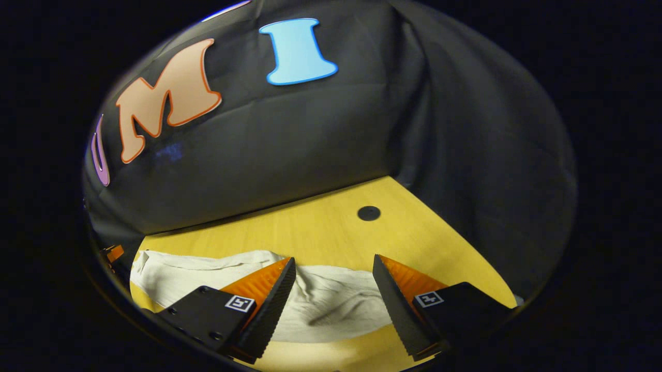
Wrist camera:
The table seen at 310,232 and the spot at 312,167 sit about eighteen centimetres from each other.
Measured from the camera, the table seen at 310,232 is thirty-seven centimetres away.
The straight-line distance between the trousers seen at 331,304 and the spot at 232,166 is thirty-nine centimetres.
